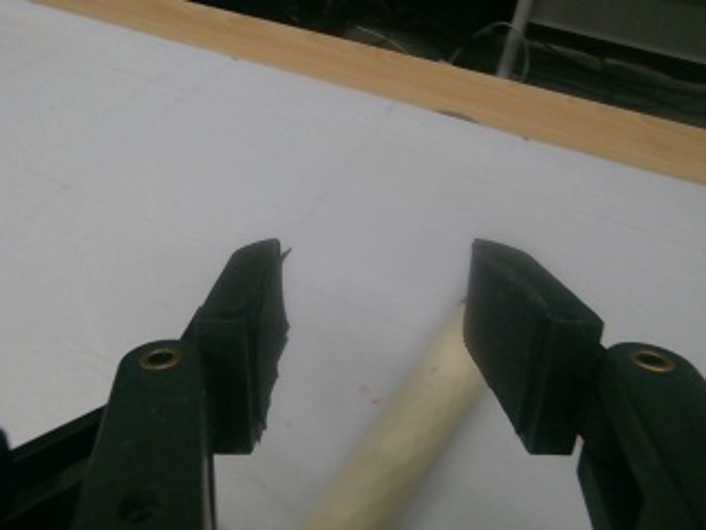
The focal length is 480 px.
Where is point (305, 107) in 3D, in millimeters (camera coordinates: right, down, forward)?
(-29, -96, 291)

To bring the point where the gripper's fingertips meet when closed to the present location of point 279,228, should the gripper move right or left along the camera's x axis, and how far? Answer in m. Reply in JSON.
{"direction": "left", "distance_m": 0.040}

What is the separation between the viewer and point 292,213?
23.3cm

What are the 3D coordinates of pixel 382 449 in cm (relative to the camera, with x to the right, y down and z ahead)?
(0.9, 5.5, 14.3)

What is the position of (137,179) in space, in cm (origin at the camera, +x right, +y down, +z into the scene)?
(-11.2, -4.4, 24.4)

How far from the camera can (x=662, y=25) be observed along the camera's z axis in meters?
1.275

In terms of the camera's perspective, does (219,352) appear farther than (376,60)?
No

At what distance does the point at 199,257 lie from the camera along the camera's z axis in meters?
0.213

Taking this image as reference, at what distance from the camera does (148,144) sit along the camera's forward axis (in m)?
0.263

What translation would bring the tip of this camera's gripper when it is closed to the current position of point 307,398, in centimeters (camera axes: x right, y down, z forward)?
(-2.1, 4.2, 6.0)

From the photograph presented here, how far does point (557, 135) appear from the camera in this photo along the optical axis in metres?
0.313

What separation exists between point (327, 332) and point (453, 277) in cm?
6.2

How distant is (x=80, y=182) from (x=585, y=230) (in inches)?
9.98

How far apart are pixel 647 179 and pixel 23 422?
0.997 ft

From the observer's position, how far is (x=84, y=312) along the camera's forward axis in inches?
7.53

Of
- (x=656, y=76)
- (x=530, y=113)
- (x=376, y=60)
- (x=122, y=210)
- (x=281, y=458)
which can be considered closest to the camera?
(x=281, y=458)

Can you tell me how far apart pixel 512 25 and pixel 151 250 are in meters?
1.452

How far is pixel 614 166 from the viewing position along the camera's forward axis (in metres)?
0.264

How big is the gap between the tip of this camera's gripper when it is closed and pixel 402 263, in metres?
0.104

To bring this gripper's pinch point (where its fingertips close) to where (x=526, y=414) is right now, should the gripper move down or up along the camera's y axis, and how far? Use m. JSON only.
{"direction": "down", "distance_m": 0.018}

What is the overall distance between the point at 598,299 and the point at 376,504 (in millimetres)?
132

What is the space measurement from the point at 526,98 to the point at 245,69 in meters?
0.196

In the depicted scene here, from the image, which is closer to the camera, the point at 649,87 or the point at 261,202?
the point at 261,202

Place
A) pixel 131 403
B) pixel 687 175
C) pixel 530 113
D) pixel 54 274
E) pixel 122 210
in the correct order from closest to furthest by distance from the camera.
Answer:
pixel 131 403 < pixel 54 274 < pixel 122 210 < pixel 687 175 < pixel 530 113

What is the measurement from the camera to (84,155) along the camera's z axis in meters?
0.256

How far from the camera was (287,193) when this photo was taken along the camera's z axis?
0.242 meters
